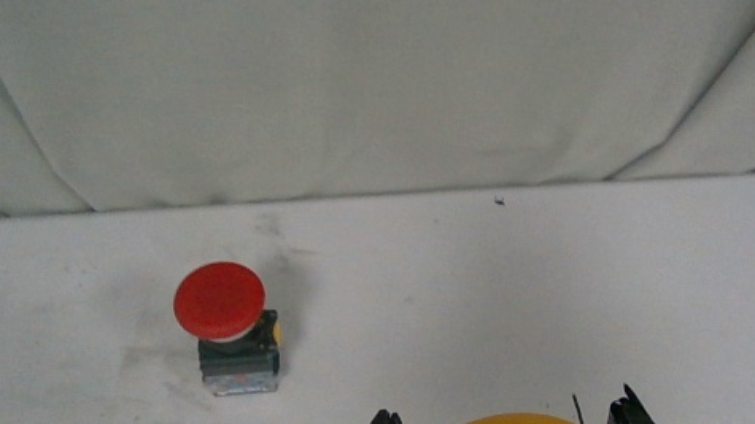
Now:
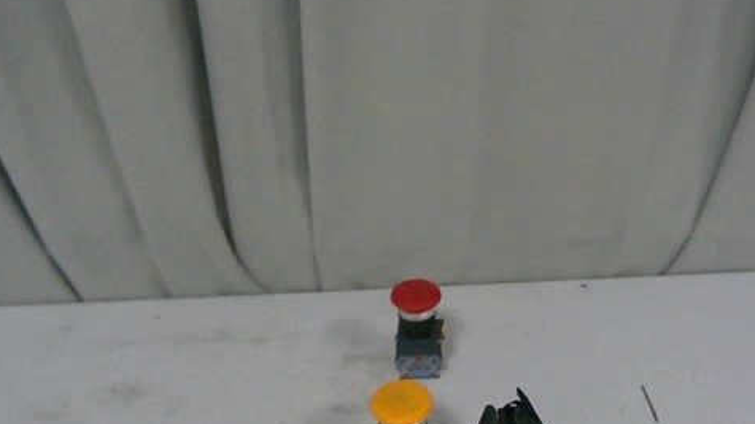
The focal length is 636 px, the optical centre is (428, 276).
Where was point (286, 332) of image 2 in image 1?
[31, 302]
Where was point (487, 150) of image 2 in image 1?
[343, 18]
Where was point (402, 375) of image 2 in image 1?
[217, 391]
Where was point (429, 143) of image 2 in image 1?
[225, 6]
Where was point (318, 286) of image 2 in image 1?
[86, 207]
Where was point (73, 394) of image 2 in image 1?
out of view
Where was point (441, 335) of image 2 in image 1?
[271, 350]
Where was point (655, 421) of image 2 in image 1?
out of view
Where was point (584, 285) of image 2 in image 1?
[501, 197]
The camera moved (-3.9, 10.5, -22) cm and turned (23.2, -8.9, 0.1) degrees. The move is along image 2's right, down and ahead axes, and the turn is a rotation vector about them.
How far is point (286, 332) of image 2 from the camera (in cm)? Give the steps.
In image 1: (31, 302)
Lens distortion: small
With the camera's turn undone = (31, 302) rotated by (-23.2, 8.9, -0.1) degrees = (126, 567)
Parallax in y = 567 - 332 = 235 px
Pixels from centre = 567 - 276 = 291 px
Depth = (focal length * move down - pixels from centre * move ahead) / parallax = (636 * 10.5 - 291 * (-22)) / 235 = (6678 - (-6402)) / 235 = 13080 / 235 = 55.7 cm
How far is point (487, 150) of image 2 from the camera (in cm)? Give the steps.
In image 1: (343, 18)
Lens distortion: small
With the camera's turn undone = (343, 18) rotated by (-23.2, 8.9, -0.1) degrees = (446, 290)
Parallax in y = 290 - 150 = 140 px
Pixels from centre = 290 - 276 = 14 px
Depth = (focal length * move down - pixels from centre * move ahead) / parallax = (636 * 10.5 - 14 * (-22)) / 140 = (6678 - (-308)) / 140 = 6986 / 140 = 49.9 cm
